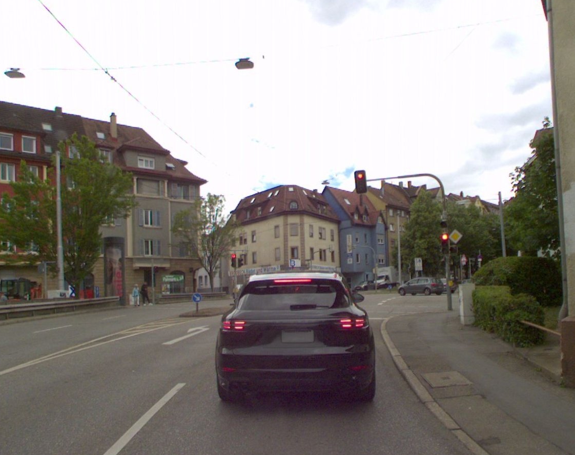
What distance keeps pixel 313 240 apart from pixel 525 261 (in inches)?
2215

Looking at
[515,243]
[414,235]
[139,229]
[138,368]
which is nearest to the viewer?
[138,368]

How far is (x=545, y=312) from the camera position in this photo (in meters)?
9.10

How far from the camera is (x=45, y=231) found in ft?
95.2

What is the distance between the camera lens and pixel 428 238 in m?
63.7

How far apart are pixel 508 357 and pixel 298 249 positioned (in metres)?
61.4

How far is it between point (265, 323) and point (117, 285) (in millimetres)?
30630

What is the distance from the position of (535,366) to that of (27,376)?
26.0 feet

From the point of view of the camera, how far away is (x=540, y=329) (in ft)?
28.2

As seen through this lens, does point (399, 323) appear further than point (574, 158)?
Yes

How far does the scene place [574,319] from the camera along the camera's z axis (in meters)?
6.20

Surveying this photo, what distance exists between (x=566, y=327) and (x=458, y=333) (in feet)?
16.8

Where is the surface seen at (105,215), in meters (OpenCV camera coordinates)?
(-10.97, -0.63, 29.88)

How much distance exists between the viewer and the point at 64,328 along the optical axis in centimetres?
1757

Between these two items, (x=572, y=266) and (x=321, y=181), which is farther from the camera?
(x=321, y=181)

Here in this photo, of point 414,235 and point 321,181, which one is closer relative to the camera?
point 321,181

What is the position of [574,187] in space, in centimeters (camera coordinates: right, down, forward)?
(364, -48, 646)

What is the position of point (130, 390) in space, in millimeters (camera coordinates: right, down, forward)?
(-2223, 2279, 6769)

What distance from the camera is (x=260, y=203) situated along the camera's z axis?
245ft

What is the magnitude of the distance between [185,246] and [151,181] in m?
8.28

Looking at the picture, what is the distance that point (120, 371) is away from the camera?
27.4 feet

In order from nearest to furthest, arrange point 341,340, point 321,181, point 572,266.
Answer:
point 341,340, point 572,266, point 321,181

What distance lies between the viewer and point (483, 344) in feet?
30.1
